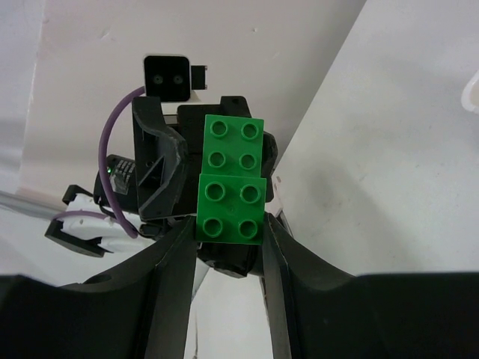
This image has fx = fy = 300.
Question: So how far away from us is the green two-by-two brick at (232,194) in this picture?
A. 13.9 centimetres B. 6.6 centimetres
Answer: A

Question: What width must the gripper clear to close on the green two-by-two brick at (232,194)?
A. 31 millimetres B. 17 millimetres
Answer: A

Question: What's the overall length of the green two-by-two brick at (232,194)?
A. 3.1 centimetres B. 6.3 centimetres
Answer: B

